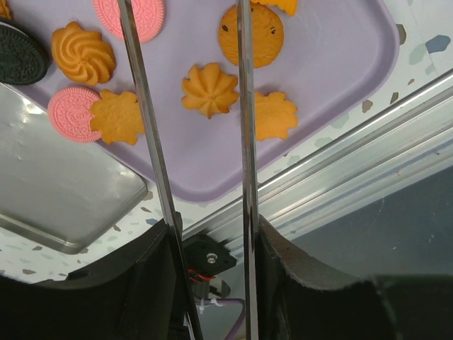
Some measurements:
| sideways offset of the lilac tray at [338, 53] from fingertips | 0.08m to the right. |
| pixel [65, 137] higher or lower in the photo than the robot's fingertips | Higher. |
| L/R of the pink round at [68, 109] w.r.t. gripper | Left. |
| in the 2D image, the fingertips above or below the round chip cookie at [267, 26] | Below. |
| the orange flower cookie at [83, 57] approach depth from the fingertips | 0.10m. |
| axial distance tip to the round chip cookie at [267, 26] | 0.10m. |
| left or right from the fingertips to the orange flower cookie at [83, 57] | Left. |
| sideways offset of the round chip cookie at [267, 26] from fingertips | 0.03m to the right. |
